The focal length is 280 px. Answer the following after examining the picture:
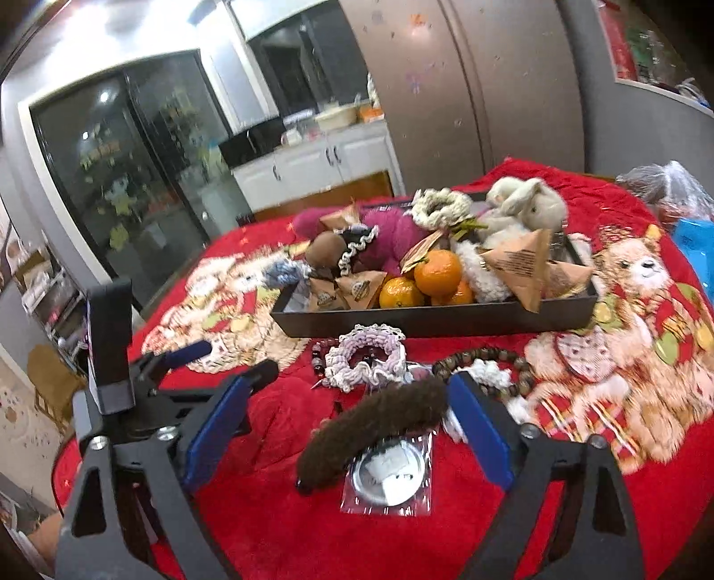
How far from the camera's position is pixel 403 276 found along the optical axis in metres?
0.239

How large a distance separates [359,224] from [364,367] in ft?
0.483

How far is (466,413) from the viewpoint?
95 millimetres

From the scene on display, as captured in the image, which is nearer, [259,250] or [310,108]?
[259,250]

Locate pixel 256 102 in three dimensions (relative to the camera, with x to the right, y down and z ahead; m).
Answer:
(-0.769, -1.623, 1.753)

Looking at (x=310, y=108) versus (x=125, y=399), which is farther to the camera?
(x=310, y=108)

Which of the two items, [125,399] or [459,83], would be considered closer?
[125,399]

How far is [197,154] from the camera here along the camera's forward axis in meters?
1.704

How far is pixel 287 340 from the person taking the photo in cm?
29.6

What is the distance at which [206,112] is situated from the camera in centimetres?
171.2

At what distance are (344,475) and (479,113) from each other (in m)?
1.225

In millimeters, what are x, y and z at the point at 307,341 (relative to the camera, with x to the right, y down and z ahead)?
(-44, 45, 286)

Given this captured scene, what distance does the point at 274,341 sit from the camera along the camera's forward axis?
299 mm

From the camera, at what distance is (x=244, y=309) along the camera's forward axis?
14.48 inches

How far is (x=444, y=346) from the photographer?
225 millimetres

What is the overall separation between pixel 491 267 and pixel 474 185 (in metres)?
0.318

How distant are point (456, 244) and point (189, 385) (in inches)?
13.36

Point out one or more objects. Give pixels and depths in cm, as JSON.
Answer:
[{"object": "sealed packet", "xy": [388, 475], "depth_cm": 15.7}, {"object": "brown hair clip", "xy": [372, 428], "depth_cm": 16.3}]
